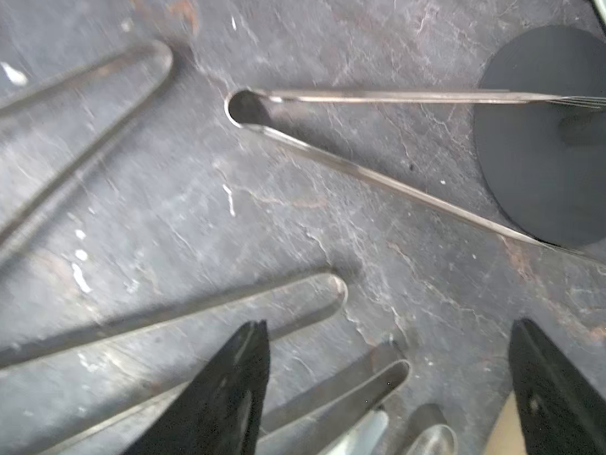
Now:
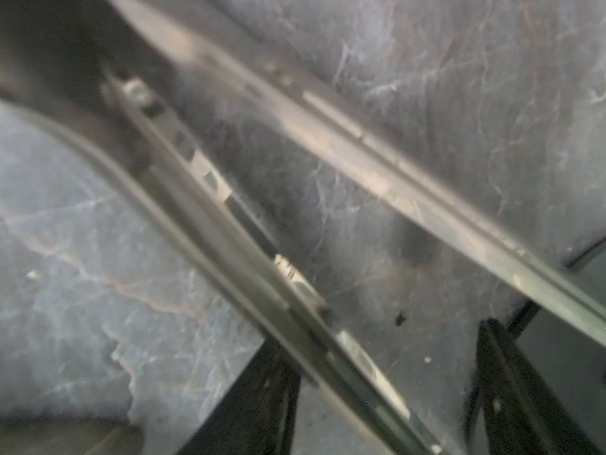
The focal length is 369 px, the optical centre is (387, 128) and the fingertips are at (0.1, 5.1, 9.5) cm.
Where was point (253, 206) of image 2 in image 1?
[319, 150]
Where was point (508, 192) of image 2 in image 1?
[413, 87]
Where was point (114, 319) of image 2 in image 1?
[300, 218]
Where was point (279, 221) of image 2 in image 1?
[332, 151]
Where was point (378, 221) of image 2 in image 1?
[367, 130]
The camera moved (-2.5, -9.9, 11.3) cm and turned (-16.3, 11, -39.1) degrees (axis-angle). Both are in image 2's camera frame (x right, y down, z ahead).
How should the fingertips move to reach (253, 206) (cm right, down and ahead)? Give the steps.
Same point in image 1: (319, 150)
Lens distortion: small
Corrected for the turn = (319, 150) rotated by (16.3, -11, 39.1) degrees = (281, -29)
Shift in y = -29 - 206 = -235 px
Pixels from centre = -29 - 128 = -157 px
Depth = (focal length · move down - pixels from centre · move ahead) / shift = (369 · (-9.9) - (-157) · 11.3) / (-235) = (-3653.1 - (-1774.1)) / (-235) = -1879 / (-235) = 8.0 cm
Right of the camera = (x - centre x) · depth / focal length = (253 - 387) · 8.0 / 369 = -2.9 cm
Down from the camera = (y - centre y) · depth / focal length = (206 - 128) · 8.0 / 369 = 1.7 cm
Offset = (right, down, depth) - fingertips = (-2.9, 1.7, 8.0) - (0.1, 5.1, 9.5) = (-3.0, -3.4, -1.5) cm
Would the fingertips close on that exact spot? no
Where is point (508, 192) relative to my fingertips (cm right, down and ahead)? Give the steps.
Same point in image 1: (413, 87)
Lens distortion: small
Corrected for the turn = (413, 87) rotated by (16.3, -11, 39.1) degrees = (404, -13)
Shift in y = -13 - 192 = -205 px
Pixels from centre = -13 - 128 = -141 px
Depth = (focal length · move down - pixels from centre · move ahead) / shift = (369 · (-9.9) - (-141) · 11.3) / (-205) = (-3653.1 - (-1593.3)) / (-205) = -2059.8 / (-205) = 10.0 cm
Right of the camera = (x - centre x) · depth / focal length = (508 - 387) · 10.0 / 369 = 3.3 cm
Down from the camera = (y - centre y) · depth / focal length = (192 - 128) · 10.0 / 369 = 1.7 cm
Offset = (right, down, depth) - fingertips = (3.3, 1.7, 10.0) - (0.1, 5.1, 9.5) = (3.2, -3.4, 0.5) cm
Would the fingertips close on that exact spot? no
